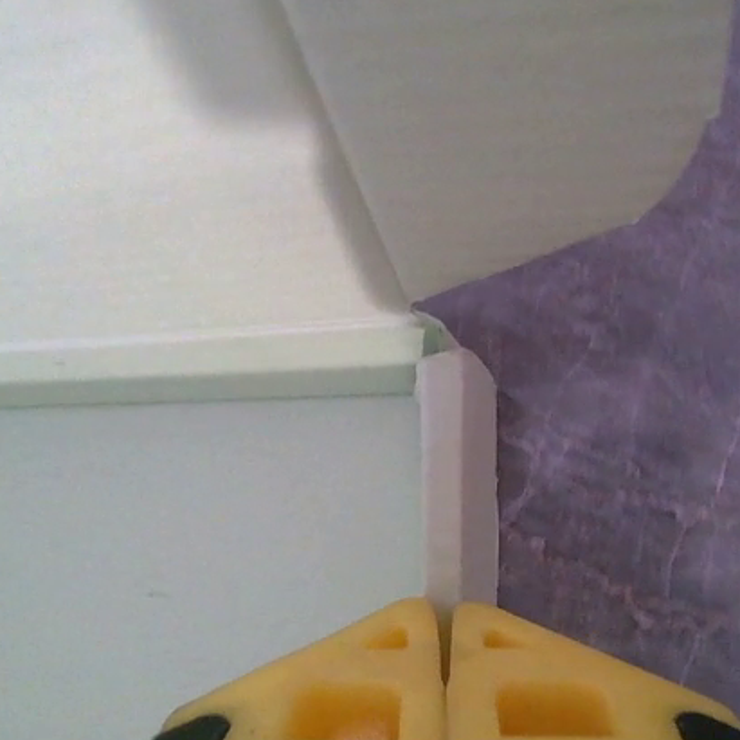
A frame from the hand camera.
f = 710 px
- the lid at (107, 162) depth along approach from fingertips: 3.9 in
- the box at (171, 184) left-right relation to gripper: left
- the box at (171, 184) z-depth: 6.3 in
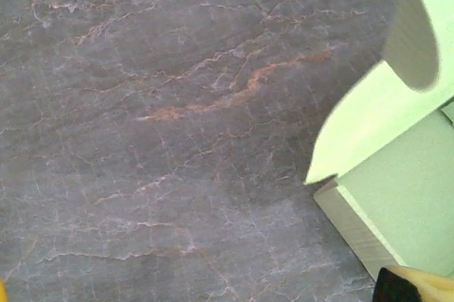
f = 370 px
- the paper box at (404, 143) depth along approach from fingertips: 7.9 in
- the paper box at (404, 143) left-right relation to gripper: right
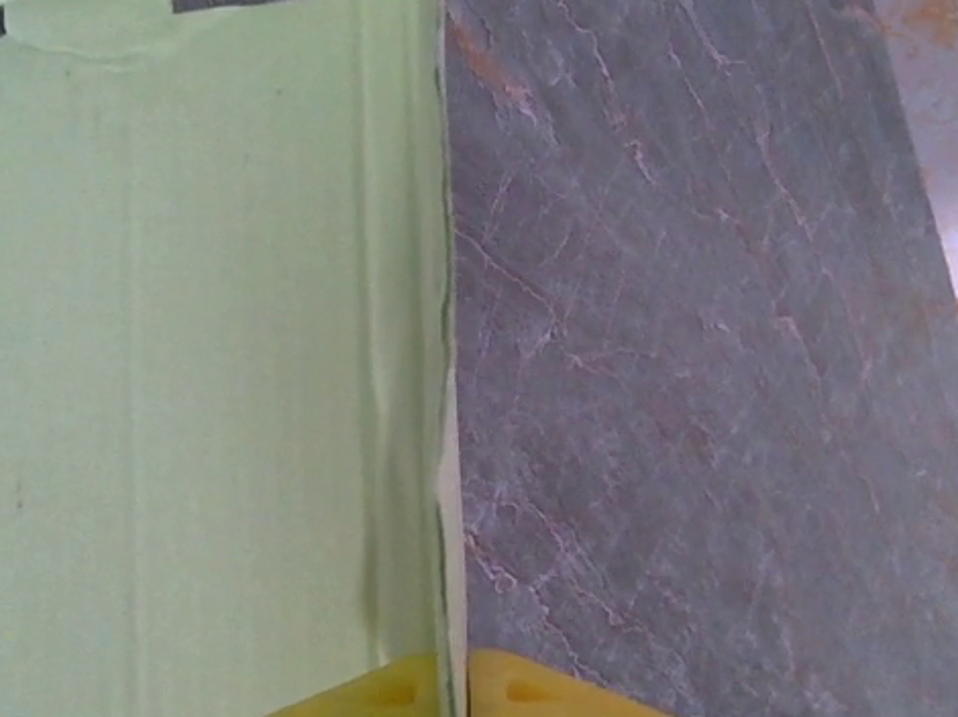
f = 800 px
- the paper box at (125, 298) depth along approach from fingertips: 2.6 in
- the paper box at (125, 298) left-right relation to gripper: left
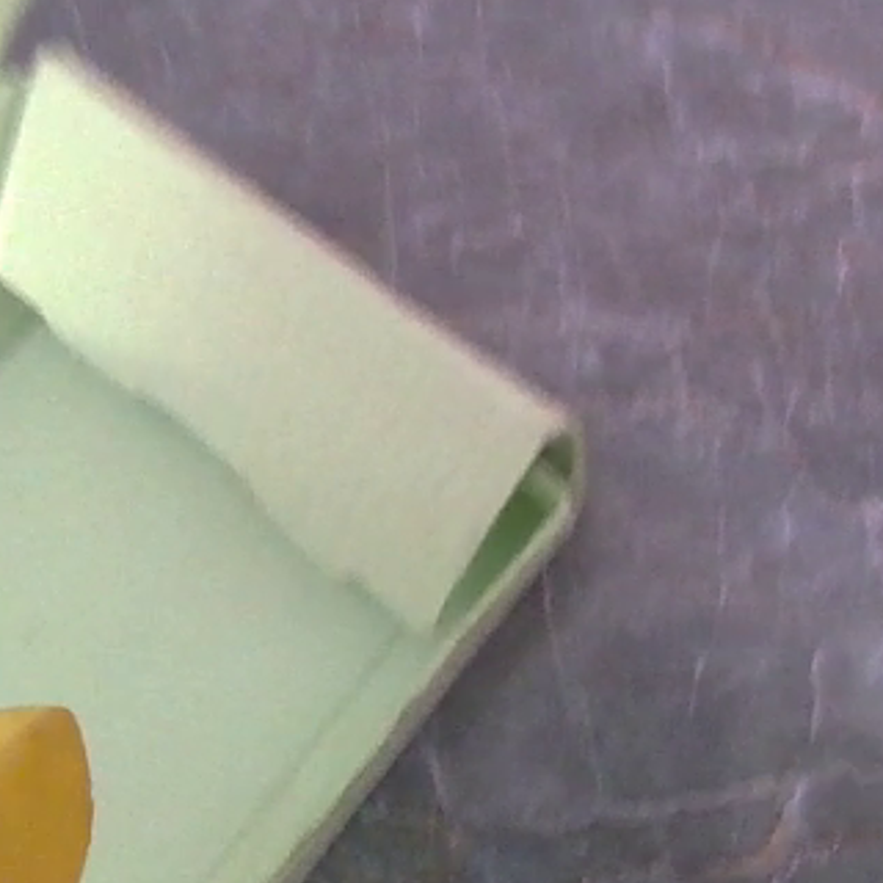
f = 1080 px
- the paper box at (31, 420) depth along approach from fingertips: 3.7 in
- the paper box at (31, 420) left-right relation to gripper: left
